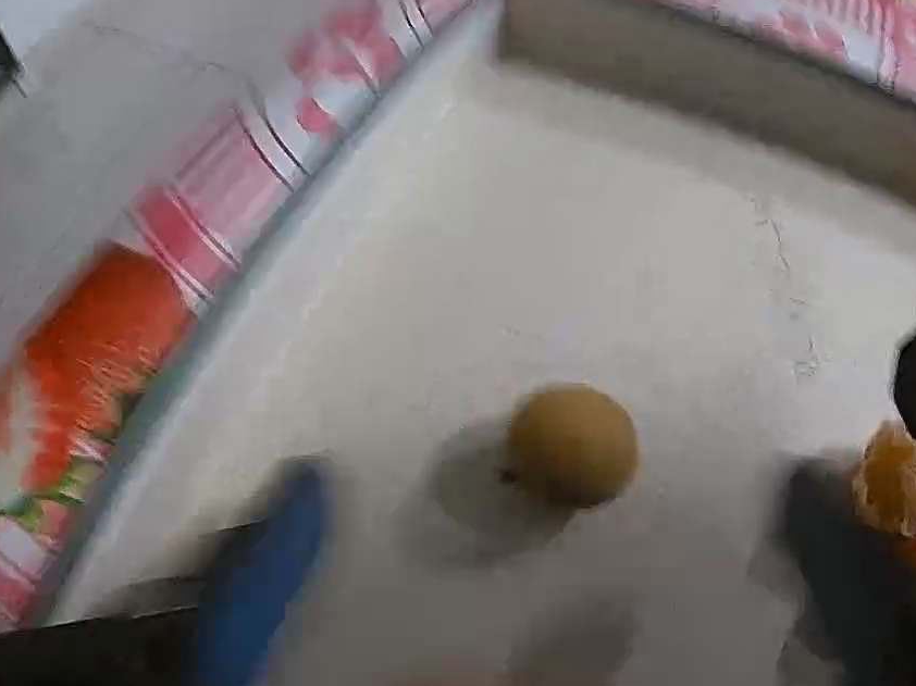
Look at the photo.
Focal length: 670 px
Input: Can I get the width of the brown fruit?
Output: About 0.027 m, judging by the image.
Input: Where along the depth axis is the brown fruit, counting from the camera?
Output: Looks like 0.123 m.
